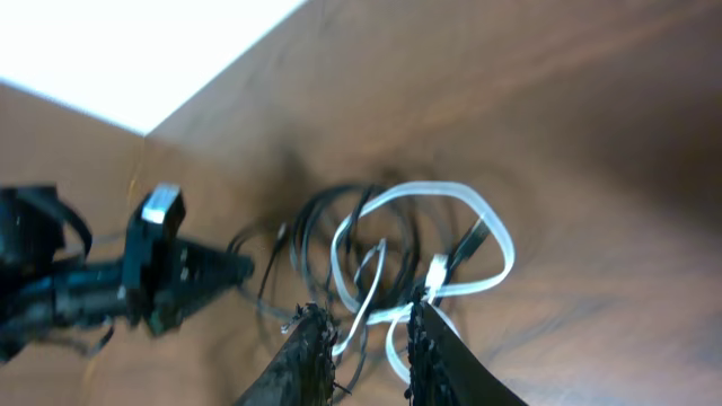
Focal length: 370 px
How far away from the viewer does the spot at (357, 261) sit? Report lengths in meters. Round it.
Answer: The spot at (357, 261) sits about 0.39 m away.
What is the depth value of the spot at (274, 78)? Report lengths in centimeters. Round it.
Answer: Around 61 cm.
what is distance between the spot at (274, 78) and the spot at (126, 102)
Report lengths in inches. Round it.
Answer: 20 in or so.
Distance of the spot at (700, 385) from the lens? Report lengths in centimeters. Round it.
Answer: Somewhere near 20 cm.
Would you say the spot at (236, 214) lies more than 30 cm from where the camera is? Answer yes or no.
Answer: Yes.
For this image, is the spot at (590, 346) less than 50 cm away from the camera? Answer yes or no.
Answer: Yes.
